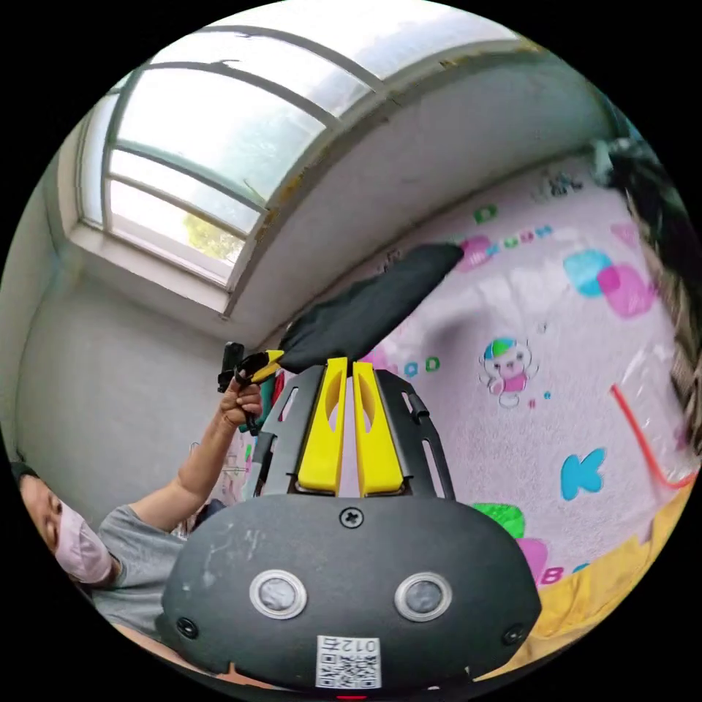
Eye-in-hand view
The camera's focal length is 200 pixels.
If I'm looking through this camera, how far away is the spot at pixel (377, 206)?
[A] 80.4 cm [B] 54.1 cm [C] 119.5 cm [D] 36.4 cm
A
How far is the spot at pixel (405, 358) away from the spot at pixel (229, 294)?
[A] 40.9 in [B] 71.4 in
B
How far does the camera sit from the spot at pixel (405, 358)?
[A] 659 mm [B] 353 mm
A
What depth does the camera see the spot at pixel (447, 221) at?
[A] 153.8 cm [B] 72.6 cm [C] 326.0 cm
B
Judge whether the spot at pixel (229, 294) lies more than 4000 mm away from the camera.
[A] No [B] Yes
A
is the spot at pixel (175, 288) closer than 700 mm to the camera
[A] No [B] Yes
A
